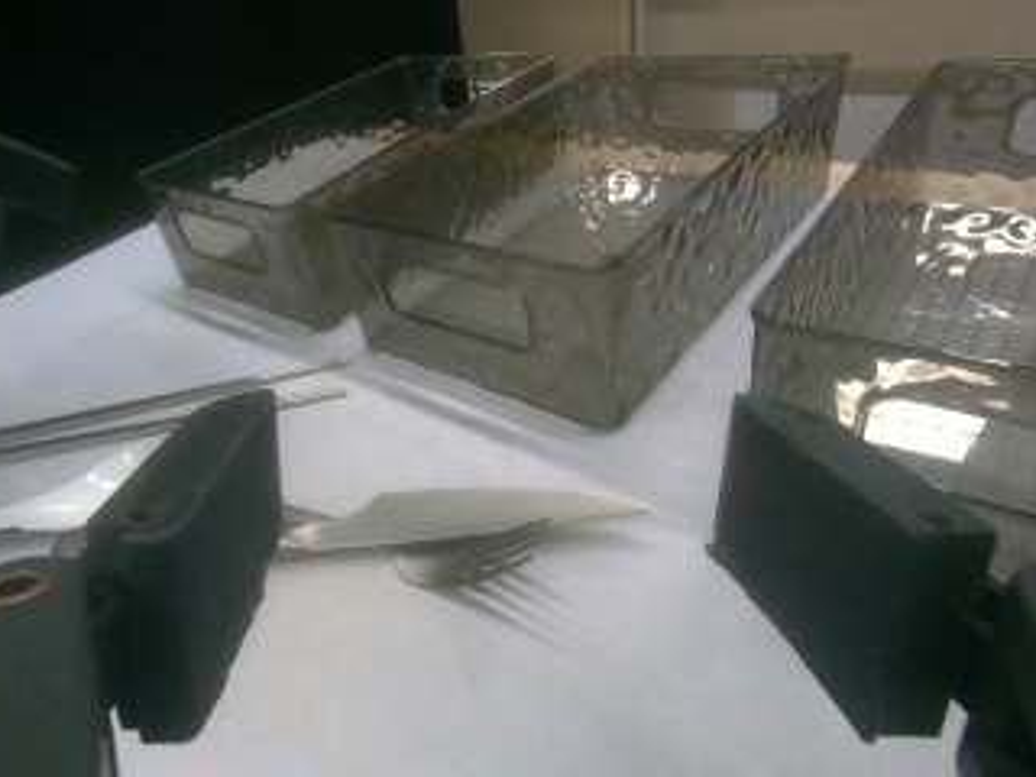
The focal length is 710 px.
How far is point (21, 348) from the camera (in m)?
0.445
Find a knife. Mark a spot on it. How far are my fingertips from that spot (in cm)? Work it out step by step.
Where the fingertips would meet: at (491, 430), depth: about 11.2 cm
Knife: at (438, 513), depth: about 27.0 cm
Ahead = object depth - fingertip depth = 27.0 - 11.2 = 15.8 cm
Right of the fingertips: about -0.8 cm
Down from the fingertips: about 4.1 cm
Distance = sqrt(ahead^2 + right^2 + down^2) = sqrt(15.8^2 + (-0.8)^2 + 4.1^2) = 16.3 cm
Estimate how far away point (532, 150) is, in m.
0.451
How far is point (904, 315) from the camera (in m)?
0.315
